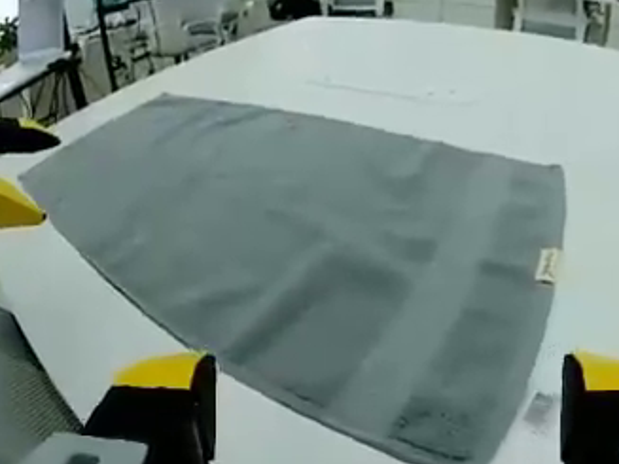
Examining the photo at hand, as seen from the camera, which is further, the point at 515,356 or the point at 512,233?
the point at 512,233

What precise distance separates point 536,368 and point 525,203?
18.0cm

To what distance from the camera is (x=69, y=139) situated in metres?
0.641

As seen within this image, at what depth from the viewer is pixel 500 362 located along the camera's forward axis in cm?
22.4

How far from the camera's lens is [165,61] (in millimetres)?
3185

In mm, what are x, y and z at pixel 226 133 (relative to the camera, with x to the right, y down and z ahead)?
(-118, -133, 538)

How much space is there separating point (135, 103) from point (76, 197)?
345mm

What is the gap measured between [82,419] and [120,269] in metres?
0.152

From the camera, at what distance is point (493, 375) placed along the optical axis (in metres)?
0.219

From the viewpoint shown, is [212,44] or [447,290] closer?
[447,290]

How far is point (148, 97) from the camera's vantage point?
743 mm

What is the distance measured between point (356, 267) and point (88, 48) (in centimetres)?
240.5

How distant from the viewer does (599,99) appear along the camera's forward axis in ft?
1.665

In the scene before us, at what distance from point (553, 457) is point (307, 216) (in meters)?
0.281

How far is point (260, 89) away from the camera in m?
0.676

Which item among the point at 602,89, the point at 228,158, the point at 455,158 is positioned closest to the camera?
the point at 455,158

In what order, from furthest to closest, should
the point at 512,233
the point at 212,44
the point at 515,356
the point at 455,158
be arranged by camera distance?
the point at 212,44, the point at 455,158, the point at 512,233, the point at 515,356

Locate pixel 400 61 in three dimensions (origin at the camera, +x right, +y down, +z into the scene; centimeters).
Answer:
(17.3, -33.5, 72.3)

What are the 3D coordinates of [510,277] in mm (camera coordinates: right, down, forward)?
(149, 38, 275)

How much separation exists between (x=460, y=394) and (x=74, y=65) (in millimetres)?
1140

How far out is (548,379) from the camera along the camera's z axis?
0.206 meters

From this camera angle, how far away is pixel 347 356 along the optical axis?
0.251 metres
